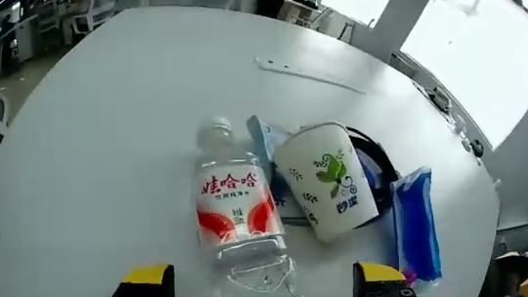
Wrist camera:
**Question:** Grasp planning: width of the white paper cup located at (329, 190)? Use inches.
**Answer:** 2.3

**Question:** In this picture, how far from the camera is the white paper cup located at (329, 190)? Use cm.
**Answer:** 13.8

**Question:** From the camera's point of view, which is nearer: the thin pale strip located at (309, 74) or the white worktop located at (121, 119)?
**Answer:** white worktop

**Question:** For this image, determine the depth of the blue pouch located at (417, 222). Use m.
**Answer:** 0.171

